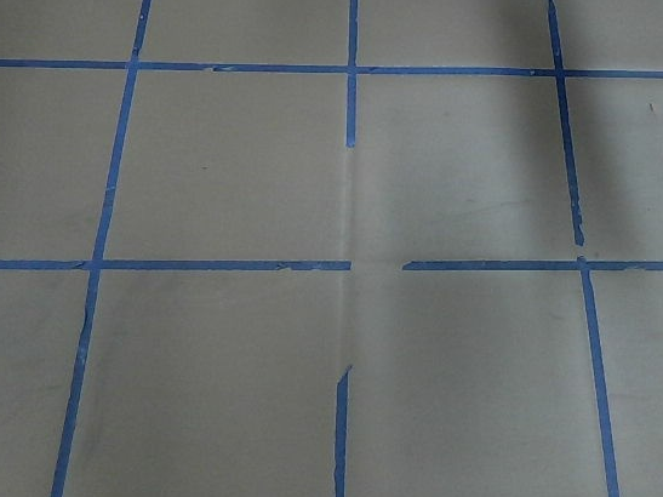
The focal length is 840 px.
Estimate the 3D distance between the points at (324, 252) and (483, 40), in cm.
32.0
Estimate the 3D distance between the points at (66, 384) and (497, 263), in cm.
42.6
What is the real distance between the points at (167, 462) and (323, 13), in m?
0.516
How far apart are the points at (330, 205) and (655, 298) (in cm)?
34.3
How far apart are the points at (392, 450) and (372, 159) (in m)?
0.300
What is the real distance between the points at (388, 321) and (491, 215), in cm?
15.7
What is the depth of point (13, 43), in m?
0.965
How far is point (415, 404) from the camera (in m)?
0.788
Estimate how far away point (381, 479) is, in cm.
75.4
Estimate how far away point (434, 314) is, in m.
0.832
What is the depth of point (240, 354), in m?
0.801
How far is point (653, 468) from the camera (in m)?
0.768
